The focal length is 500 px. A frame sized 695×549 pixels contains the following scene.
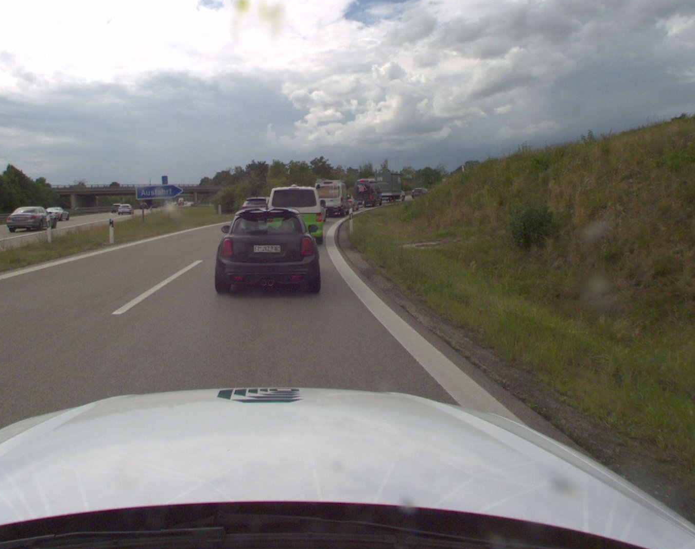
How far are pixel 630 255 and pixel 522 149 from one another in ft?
42.2

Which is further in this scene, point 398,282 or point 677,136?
point 677,136

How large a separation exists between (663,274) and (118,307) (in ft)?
27.5

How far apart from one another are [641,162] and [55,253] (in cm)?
1528

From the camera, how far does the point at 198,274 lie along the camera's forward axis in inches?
397

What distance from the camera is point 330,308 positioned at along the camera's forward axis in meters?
7.19

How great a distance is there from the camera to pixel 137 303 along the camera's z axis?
7.21 meters

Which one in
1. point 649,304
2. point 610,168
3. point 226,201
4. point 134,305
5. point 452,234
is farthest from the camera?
point 226,201

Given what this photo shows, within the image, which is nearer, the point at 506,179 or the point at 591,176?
the point at 591,176

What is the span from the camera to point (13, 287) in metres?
8.22

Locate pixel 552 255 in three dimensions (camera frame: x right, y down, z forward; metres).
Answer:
(4.29, -0.49, 11.99)

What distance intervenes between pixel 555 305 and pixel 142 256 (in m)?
9.87

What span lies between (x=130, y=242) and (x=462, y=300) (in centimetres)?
1320

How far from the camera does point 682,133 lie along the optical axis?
13.3 m

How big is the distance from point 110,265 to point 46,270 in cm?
142

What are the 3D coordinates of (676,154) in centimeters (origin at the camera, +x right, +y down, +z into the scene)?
(705, -273, 1236)

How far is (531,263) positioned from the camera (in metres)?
12.2

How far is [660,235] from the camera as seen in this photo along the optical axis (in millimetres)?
9937

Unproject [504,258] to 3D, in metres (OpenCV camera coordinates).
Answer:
(3.20, -0.41, 11.52)

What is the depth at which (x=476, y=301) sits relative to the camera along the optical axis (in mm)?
7689

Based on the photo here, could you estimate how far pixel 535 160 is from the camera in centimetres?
1834

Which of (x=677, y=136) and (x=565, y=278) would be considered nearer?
(x=565, y=278)

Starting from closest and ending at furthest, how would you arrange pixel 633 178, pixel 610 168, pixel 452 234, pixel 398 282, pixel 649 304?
1. pixel 649 304
2. pixel 398 282
3. pixel 633 178
4. pixel 610 168
5. pixel 452 234
